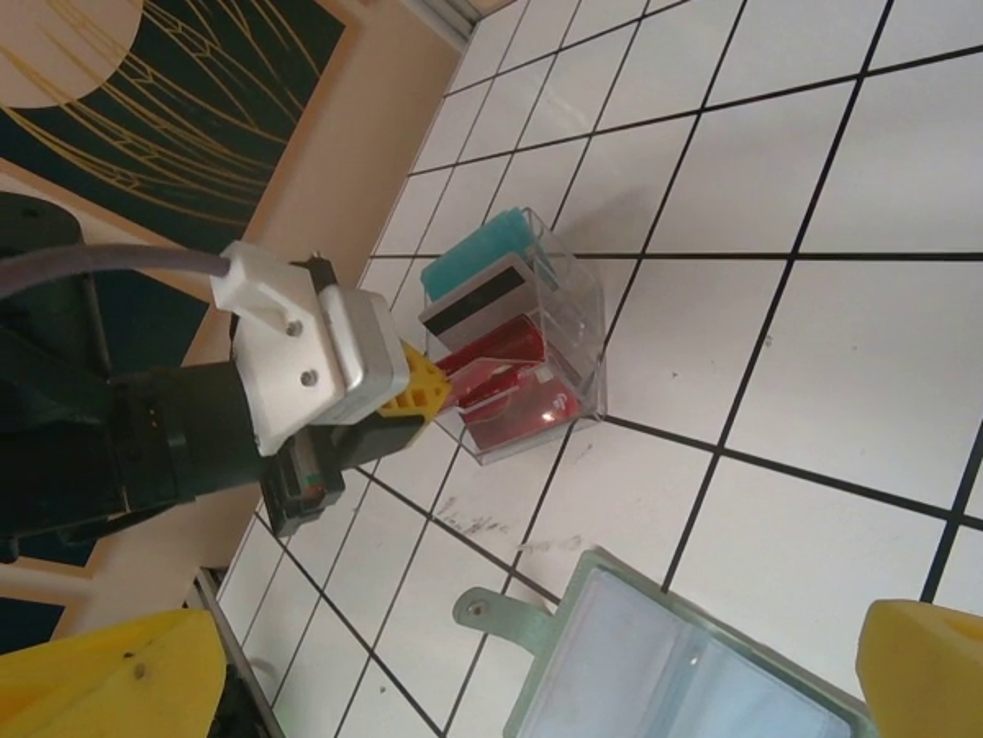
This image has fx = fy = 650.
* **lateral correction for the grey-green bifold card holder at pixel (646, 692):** Right
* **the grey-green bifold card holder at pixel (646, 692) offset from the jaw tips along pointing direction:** 0.120 m
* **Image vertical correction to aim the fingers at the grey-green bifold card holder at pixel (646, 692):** Down
